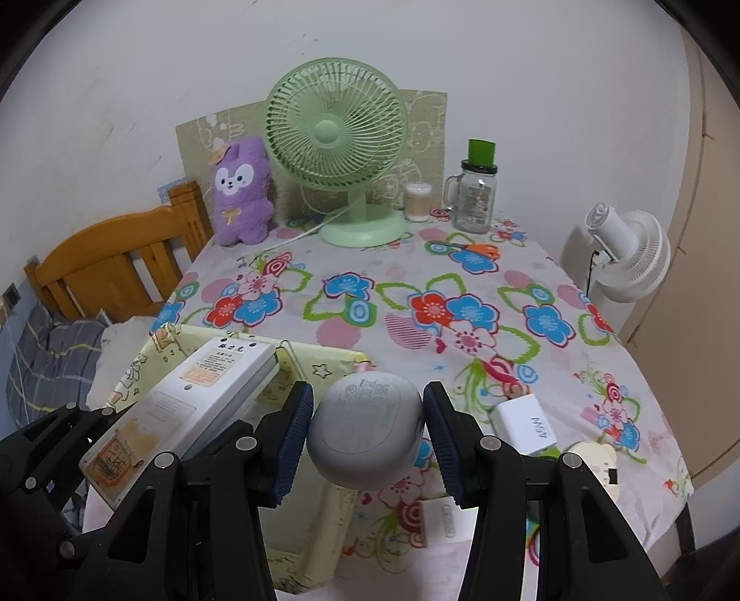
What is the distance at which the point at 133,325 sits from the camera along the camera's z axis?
1.490 ft

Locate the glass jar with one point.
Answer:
(476, 198)

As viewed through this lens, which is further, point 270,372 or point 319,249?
point 319,249

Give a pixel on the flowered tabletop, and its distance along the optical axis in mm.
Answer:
(398, 296), 384 mm

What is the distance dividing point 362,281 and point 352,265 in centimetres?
5.0

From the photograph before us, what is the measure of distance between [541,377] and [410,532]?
0.694 ft

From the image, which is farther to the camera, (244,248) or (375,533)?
(244,248)

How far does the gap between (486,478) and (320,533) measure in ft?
0.300

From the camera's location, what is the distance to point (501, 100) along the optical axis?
1.467 ft

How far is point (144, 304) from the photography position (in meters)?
0.687

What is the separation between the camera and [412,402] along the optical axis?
10.7 centimetres

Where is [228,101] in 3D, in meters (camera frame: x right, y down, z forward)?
(-0.289, -0.448, 0.412)

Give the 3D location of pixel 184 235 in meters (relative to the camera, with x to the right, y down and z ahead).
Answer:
(-0.434, -0.192, 0.556)

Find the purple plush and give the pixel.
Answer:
[240, 194]

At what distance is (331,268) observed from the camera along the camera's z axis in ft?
1.451

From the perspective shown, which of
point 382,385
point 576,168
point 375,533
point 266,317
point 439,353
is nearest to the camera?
point 382,385

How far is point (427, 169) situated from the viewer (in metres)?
0.566

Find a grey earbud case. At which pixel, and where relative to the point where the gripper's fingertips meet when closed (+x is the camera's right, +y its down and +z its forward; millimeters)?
[365, 432], offset (-2, 5, -33)

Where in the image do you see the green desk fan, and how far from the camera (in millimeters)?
(342,152), 346 millimeters

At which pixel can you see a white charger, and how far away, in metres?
(524, 425), 0.208 metres

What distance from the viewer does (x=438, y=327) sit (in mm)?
336

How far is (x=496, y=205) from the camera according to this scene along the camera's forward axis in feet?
2.062

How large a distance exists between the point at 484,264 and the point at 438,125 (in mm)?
332
